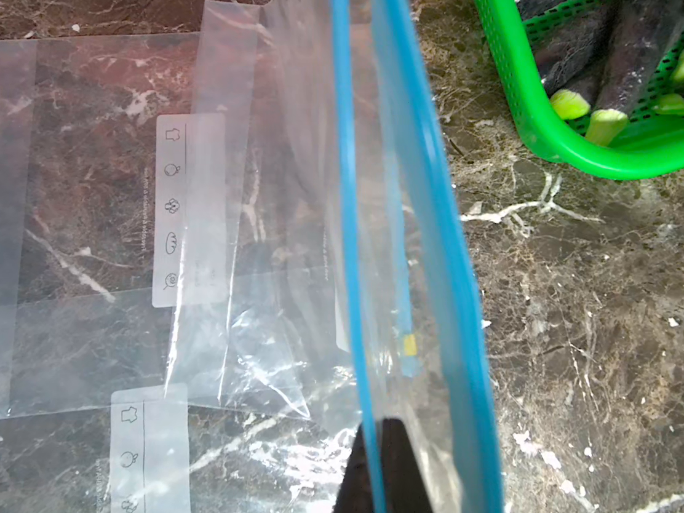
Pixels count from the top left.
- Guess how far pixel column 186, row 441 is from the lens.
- approx. 31.4 centimetres
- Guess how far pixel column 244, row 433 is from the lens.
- approx. 31.3 centimetres
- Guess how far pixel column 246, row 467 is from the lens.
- approx. 31.1 centimetres
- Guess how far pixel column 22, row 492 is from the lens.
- approx. 31.6 centimetres
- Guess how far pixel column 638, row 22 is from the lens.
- approx. 25.4 centimetres
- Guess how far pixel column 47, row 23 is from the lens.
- approx. 34.2 centimetres
